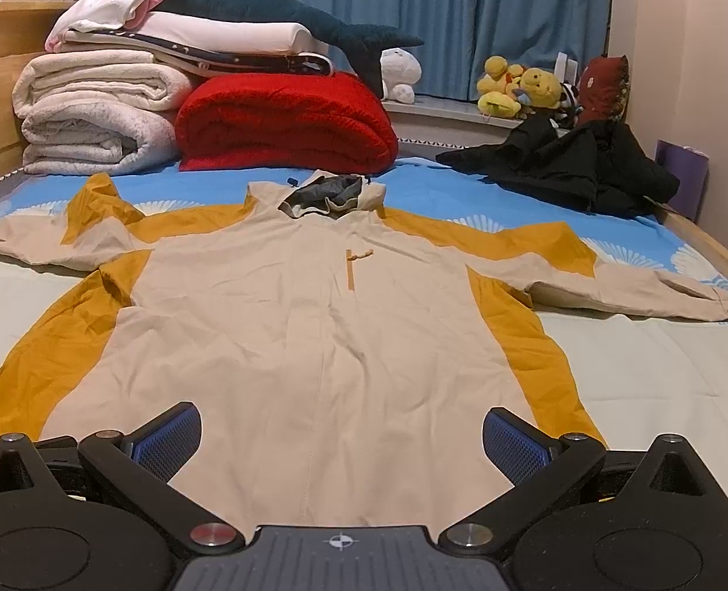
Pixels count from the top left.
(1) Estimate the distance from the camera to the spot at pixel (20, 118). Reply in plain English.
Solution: The distance from the camera to the spot at pixel (20, 118) is 1009 millimeters.
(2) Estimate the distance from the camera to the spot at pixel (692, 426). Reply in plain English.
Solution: The distance from the camera to the spot at pixel (692, 426) is 365 millimeters.
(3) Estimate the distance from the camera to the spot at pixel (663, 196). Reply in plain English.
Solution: The distance from the camera to the spot at pixel (663, 196) is 977 millimeters.
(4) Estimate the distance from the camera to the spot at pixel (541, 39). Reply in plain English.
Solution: The distance from the camera to the spot at pixel (541, 39) is 1859 millimeters.
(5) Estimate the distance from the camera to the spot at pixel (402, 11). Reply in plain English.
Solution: The distance from the camera to the spot at pixel (402, 11) is 1835 millimeters.
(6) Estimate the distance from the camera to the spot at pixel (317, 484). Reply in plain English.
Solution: The distance from the camera to the spot at pixel (317, 484) is 286 millimeters.
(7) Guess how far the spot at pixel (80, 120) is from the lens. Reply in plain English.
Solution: Measured from the camera, the spot at pixel (80, 120) is 977 millimeters away.
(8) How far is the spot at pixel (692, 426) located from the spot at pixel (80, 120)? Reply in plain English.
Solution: In the real scene, the spot at pixel (692, 426) and the spot at pixel (80, 120) are separated by 1467 millimeters, point to point.
